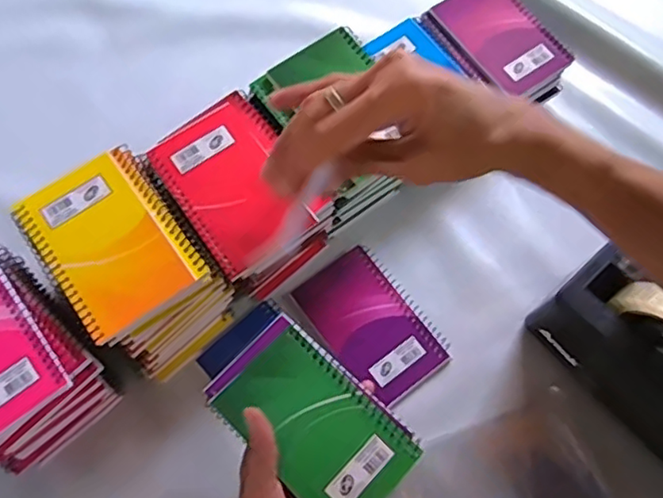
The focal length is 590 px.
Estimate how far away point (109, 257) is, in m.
0.433
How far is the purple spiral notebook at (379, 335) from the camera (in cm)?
53.1
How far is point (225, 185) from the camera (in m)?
0.465
